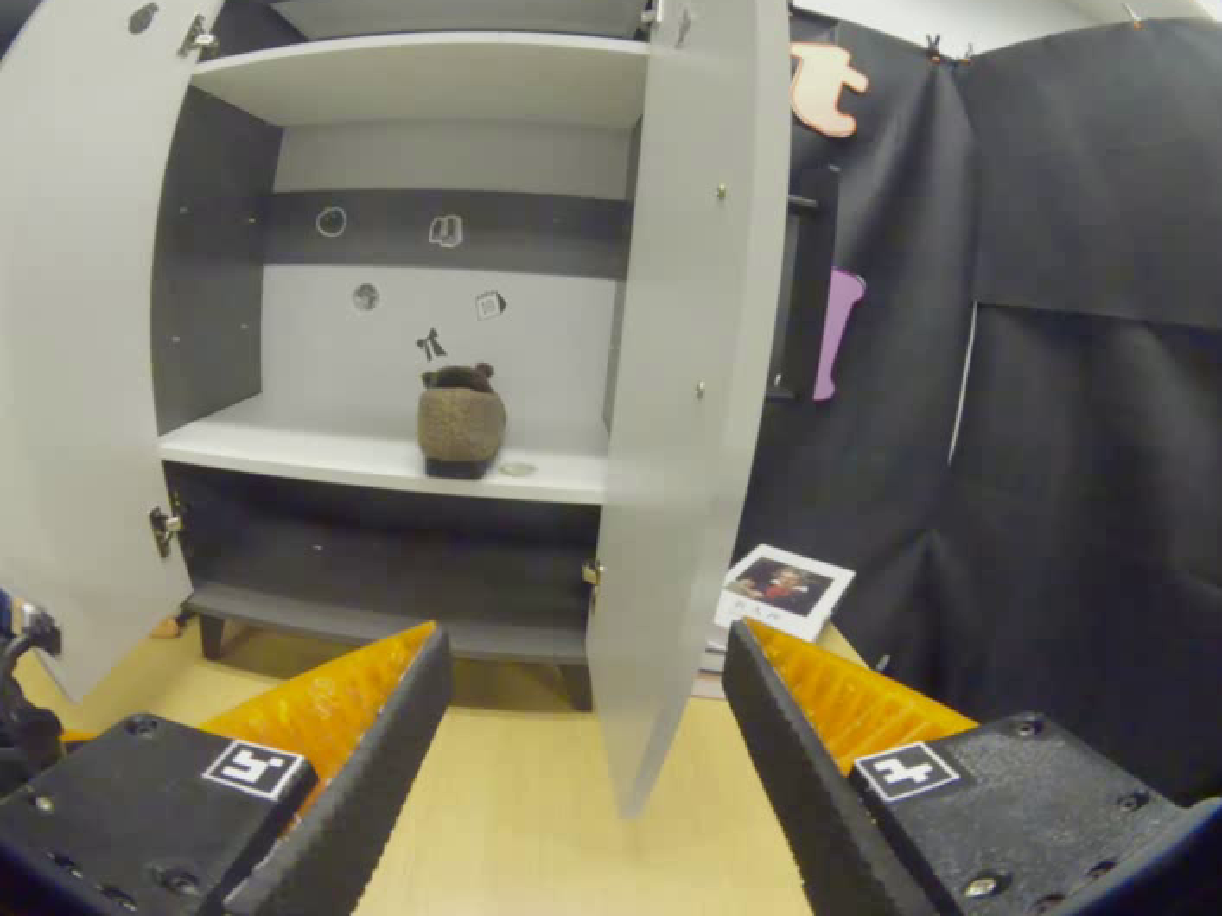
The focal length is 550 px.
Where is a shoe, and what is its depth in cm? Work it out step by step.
Pixel: (462, 420)
Edges: (417, 420), (507, 420)
Span in the image = 507 - 417 = 90 px
Physical span ≈ 8.1 cm
Depth = focal length * physical span / span in the image = 550 * 8.1 / 90 = 49.5 cm
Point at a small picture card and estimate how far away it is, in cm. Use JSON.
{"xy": [785, 590], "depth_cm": 72.7}
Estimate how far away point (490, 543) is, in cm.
73.8
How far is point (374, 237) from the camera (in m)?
0.685
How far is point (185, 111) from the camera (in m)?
0.367
